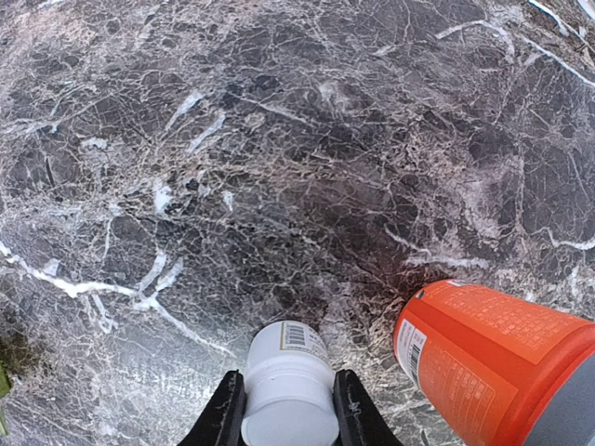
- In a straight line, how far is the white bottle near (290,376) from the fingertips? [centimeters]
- 1.1 cm
